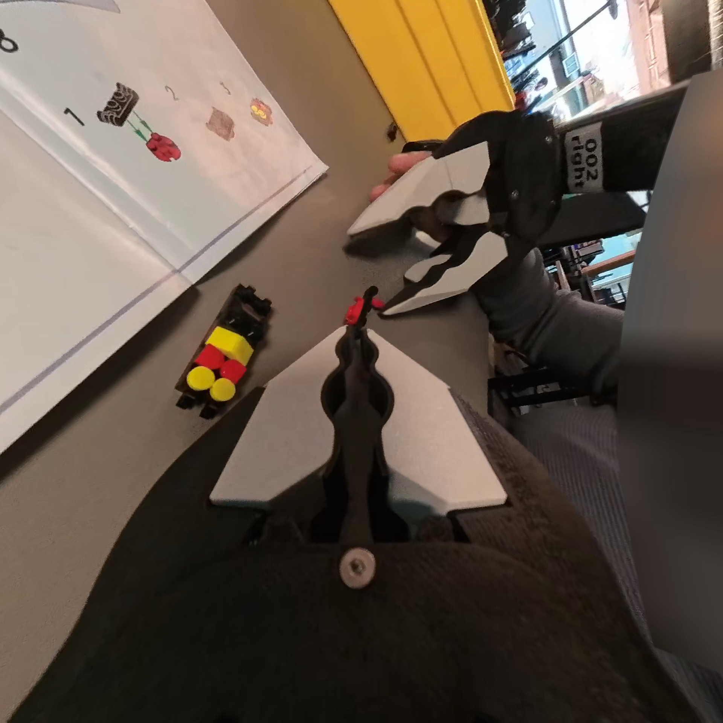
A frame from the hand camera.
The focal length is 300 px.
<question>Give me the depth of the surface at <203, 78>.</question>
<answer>Depth: 13.9cm.</answer>
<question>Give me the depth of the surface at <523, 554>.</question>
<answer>Depth: 5.6cm.</answer>
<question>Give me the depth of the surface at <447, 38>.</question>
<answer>Depth: 26.9cm.</answer>
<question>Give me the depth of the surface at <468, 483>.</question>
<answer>Depth: 6.8cm.</answer>
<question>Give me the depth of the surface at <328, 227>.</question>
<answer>Depth: 19.0cm.</answer>
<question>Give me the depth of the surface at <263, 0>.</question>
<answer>Depth: 19.9cm.</answer>
